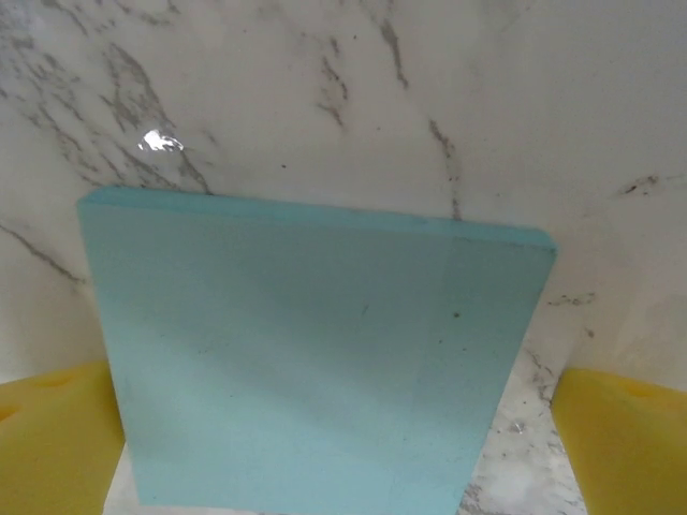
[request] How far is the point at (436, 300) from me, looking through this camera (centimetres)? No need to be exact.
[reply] Around 7 cm
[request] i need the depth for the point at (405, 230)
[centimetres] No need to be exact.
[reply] Around 7 cm
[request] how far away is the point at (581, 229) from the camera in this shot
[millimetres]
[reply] Around 72 mm
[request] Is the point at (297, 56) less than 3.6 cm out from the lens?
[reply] No
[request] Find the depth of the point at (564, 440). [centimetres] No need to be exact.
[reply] Around 9 cm
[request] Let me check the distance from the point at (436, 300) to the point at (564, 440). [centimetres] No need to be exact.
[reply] Around 5 cm
